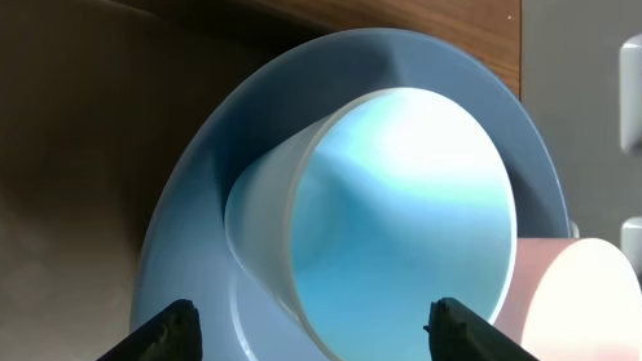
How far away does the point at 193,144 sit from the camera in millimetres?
120

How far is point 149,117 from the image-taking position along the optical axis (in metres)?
0.162

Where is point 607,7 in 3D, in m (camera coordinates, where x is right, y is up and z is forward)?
(0.160, 0.097, 0.235)

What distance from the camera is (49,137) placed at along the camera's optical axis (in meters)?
0.144

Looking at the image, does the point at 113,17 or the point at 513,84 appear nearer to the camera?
the point at 113,17

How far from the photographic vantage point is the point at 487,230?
132 millimetres

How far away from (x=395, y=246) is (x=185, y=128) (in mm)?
95

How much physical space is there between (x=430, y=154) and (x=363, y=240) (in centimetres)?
5.2

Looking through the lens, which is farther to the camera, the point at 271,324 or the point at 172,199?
the point at 271,324

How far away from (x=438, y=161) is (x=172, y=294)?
0.096 metres

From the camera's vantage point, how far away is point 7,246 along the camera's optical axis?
0.449ft

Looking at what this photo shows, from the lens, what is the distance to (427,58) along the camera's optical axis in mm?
173

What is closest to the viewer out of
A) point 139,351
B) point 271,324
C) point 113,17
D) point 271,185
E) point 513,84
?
point 139,351

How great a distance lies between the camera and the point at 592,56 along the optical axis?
0.786 feet

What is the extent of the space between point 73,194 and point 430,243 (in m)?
0.127

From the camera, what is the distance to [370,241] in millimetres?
168

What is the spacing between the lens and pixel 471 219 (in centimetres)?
13.5

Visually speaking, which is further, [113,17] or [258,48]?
[258,48]

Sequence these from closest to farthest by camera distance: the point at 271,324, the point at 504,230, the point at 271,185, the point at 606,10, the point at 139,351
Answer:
the point at 139,351 → the point at 271,185 → the point at 504,230 → the point at 271,324 → the point at 606,10

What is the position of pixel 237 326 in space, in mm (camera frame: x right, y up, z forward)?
(-34, -60, 172)

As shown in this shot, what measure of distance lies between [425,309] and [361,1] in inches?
6.19

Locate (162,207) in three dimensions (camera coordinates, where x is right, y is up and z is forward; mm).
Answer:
(-44, -8, 116)

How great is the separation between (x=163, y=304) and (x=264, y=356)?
2.65 inches
